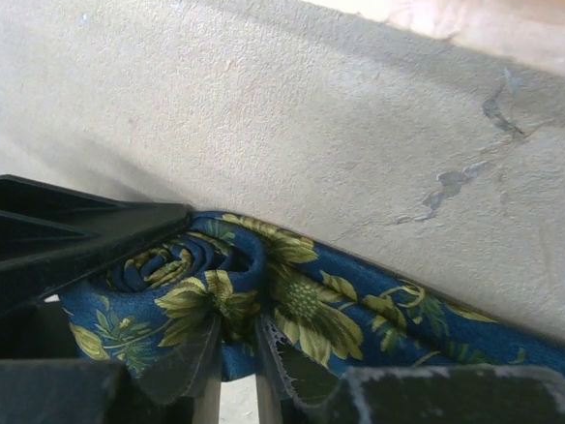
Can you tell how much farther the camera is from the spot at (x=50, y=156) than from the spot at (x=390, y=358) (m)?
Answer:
0.090
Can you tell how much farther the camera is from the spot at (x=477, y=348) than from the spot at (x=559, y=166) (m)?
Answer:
0.025
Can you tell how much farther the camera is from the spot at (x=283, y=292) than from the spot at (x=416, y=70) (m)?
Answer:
0.045
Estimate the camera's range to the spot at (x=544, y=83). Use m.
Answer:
0.095
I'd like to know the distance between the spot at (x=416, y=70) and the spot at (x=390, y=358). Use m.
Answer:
0.085
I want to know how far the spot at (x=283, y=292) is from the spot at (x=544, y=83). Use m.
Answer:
0.098
